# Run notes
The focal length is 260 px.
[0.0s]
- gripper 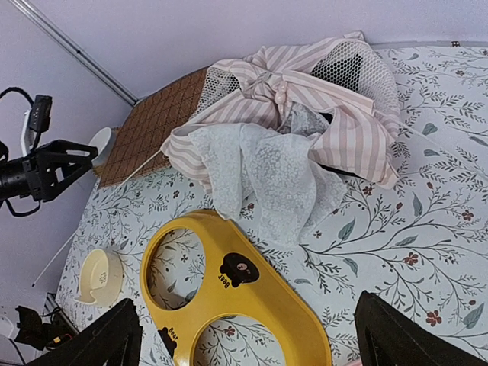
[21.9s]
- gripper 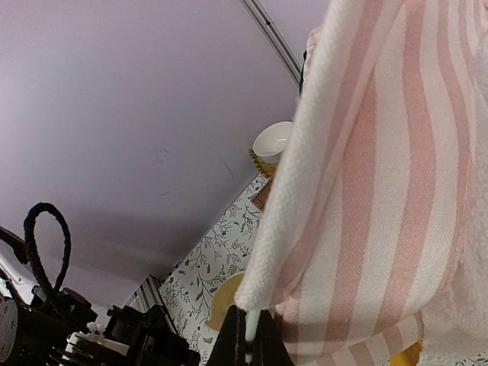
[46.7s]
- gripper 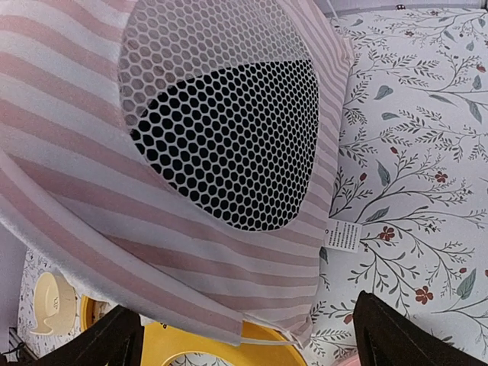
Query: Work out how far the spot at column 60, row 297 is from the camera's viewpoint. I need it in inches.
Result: 14 inches.
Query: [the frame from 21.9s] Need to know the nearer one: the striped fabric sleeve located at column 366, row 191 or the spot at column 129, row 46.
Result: The striped fabric sleeve located at column 366, row 191.
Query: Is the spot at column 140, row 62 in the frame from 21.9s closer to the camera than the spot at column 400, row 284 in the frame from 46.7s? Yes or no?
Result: No.
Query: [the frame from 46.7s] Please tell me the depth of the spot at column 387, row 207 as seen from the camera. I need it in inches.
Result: 10 inches.
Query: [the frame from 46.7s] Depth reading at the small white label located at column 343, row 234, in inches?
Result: 10 inches.
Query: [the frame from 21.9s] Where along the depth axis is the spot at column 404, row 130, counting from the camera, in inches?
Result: 4 inches.
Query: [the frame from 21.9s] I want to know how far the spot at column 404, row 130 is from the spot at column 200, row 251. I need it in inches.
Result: 23 inches.
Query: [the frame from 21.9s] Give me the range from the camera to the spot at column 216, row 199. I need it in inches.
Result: 29 inches.
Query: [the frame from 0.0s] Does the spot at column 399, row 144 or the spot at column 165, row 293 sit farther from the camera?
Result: The spot at column 165, row 293.
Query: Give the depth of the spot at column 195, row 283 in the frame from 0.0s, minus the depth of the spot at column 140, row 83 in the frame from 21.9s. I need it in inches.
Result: -6 inches.
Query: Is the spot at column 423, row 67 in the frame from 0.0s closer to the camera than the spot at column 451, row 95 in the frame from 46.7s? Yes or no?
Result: No.
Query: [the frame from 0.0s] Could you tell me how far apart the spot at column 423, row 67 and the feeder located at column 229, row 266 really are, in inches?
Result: 18 inches.
